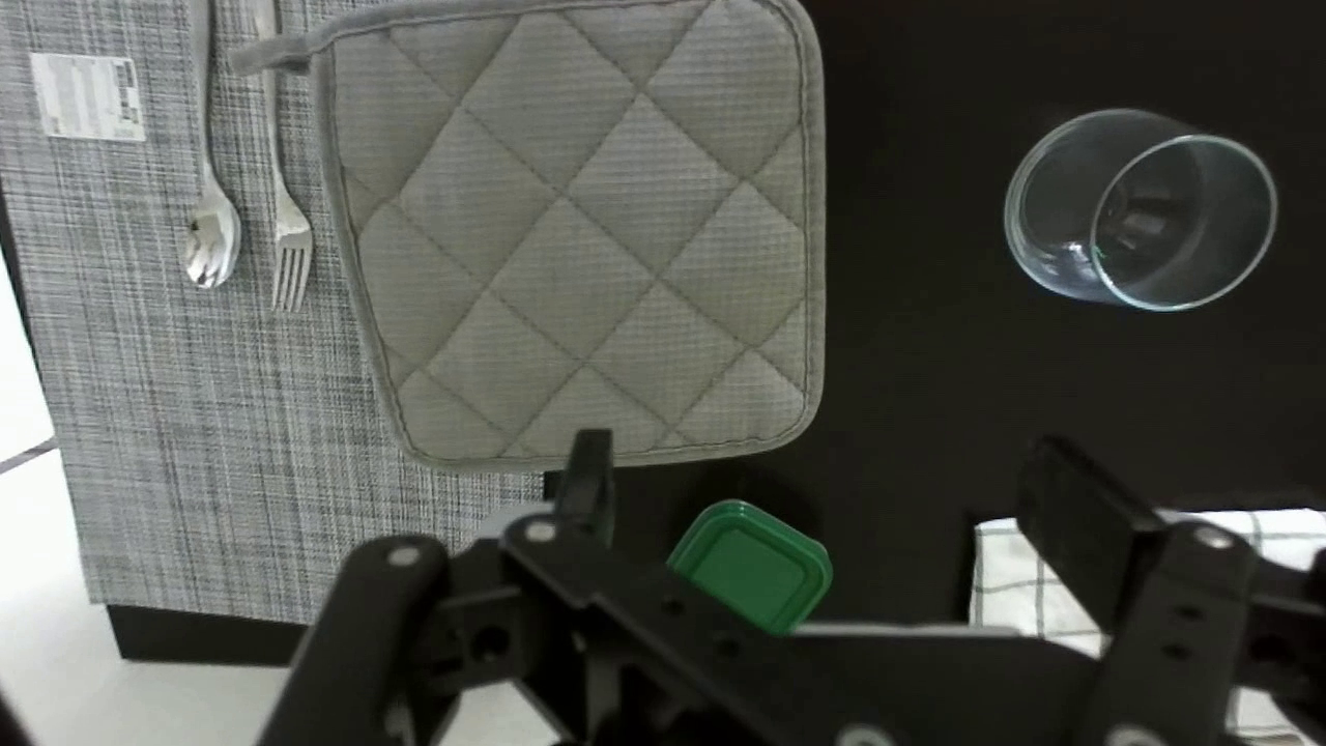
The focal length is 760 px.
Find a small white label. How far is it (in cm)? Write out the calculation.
Position in the image: (89, 95)
Endpoints: (85, 139), (90, 56)
Span in pixels = sqrt((90 - 85)^2 + (139 - 56)^2) = 83 px
True span ≈ 4.6 cm
Depth = focal length * true span / span in pixels = 760 * 4.6 / 83 = 42.1 cm
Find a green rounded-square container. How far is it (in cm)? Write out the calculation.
Position in the image: (750, 565)
Endpoints: (692, 521), (818, 604)
Span in pixels = sqrt((818 - 692)^2 + (604 - 521)^2) = 151 px
True span ≈ 9.4 cm
Depth = focal length * true span / span in pixels = 760 * 9.4 / 151 = 47.3 cm
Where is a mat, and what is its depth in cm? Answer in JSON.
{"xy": [581, 239], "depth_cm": 32.2}
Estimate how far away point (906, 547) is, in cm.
48.3
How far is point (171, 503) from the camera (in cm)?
52.2
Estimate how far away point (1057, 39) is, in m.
0.378
